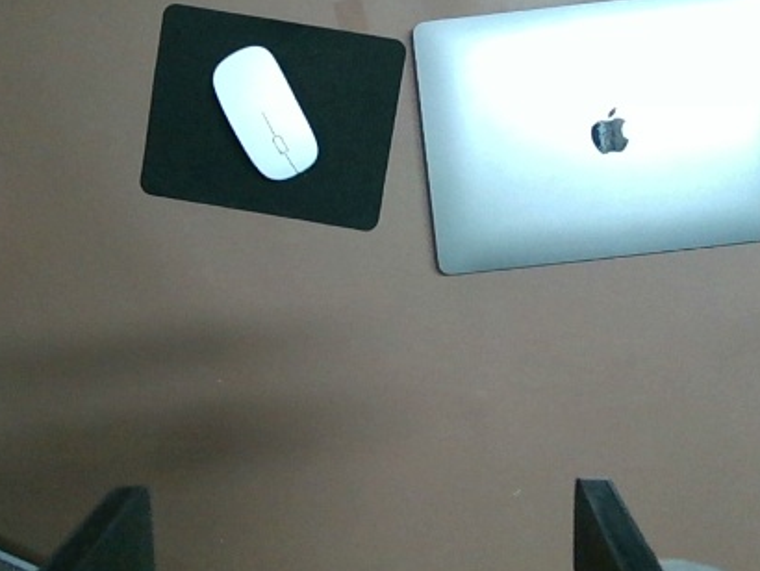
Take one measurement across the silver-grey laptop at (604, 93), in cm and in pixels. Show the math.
True size ≈ 20.8 cm
Edges: (595, 4), (622, 255)
Size in the image = √((622 − 595)² + (255 − 4)²) = 252 px
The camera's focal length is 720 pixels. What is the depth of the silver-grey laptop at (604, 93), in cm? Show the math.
Depth = focal length × true size / size in the image = 720 × 20.8 / 252 = 59.4 cm
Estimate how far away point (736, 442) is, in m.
0.621
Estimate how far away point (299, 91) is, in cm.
60.2
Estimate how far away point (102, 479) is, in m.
0.637
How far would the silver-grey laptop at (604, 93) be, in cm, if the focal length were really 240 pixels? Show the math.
Depth = focal length × true size / size in the image = 240 × 20.8 / 252 = 19.8 cm
